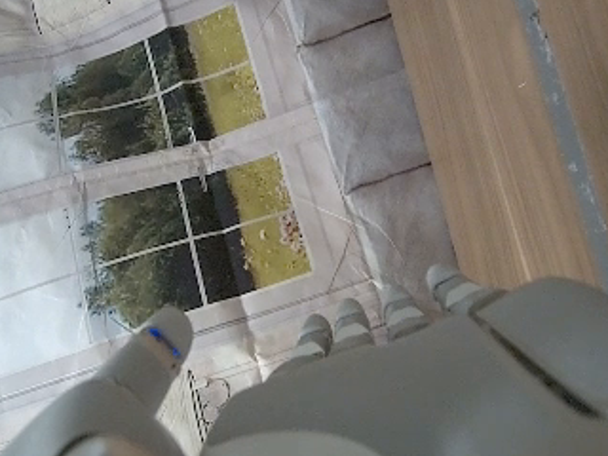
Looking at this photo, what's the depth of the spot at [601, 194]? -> roughly 22.5 cm
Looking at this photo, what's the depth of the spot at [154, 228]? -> roughly 48.7 cm
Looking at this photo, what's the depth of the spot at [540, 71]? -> roughly 25.3 cm
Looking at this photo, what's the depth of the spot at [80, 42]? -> roughly 56.8 cm
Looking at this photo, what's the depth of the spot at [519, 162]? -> roughly 30.0 cm
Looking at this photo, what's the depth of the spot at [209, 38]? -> roughly 55.6 cm
